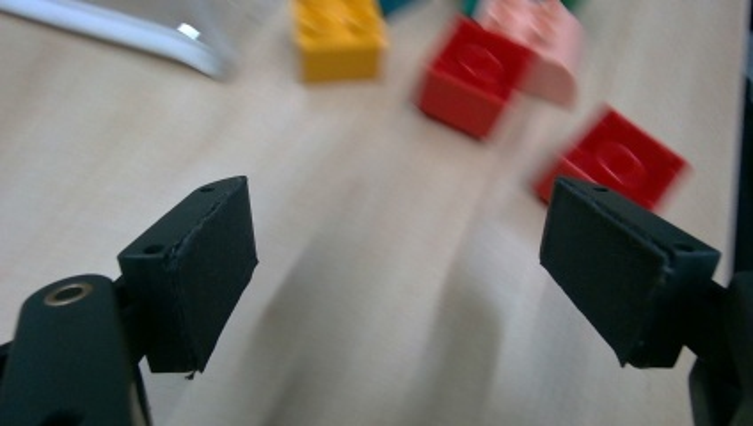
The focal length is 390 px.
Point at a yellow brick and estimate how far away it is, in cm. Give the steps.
Location: (341, 41)
Edge pixels: (295, 40), (384, 40)
Apparent span = 384 - 295 = 89 px
True span ≈ 3.1 cm
Distance = focal length · true span / apparent span = 390 · 3.1 / 89 = 13.6 cm
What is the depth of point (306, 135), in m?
0.14
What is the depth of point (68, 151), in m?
0.12
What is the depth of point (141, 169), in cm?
12.4
